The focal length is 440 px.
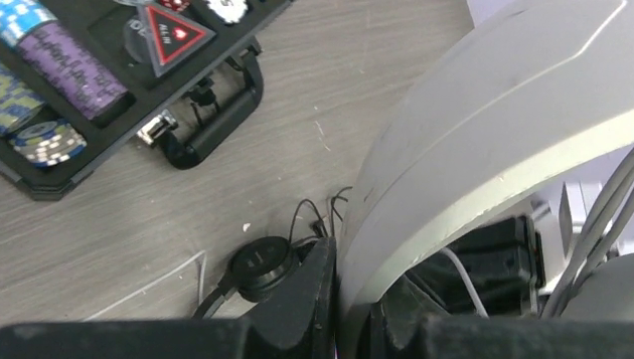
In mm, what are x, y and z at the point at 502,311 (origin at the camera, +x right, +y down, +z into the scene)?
(136, 97, 305)

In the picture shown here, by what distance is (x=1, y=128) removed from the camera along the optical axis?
0.327 metres

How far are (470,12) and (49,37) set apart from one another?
646 millimetres

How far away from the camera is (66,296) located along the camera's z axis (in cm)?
38.4

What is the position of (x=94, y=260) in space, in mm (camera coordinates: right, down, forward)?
(-195, 72, 398)

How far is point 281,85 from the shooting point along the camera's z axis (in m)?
0.520

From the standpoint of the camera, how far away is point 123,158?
422mm

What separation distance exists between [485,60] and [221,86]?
1.391ft

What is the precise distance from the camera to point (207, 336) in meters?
0.034

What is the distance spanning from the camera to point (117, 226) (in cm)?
41.1

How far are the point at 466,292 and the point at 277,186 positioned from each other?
0.841ft

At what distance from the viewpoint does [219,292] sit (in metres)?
0.424

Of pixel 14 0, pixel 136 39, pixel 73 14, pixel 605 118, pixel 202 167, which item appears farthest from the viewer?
pixel 202 167

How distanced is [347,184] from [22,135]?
1.100 ft

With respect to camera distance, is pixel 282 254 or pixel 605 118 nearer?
pixel 605 118

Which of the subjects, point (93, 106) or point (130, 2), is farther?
point (130, 2)

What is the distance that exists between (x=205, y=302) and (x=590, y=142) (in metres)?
0.412

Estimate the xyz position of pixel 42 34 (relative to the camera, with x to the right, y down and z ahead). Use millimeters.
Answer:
(-200, -106, 340)

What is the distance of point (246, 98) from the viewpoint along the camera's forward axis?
0.468 metres

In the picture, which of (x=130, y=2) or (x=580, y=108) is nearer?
(x=580, y=108)

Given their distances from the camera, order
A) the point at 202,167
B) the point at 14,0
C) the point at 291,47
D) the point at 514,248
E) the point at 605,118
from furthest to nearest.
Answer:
the point at 291,47 → the point at 202,167 → the point at 14,0 → the point at 514,248 → the point at 605,118

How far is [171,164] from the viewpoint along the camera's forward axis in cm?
42.2

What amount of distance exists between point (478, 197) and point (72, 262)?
1.320 ft
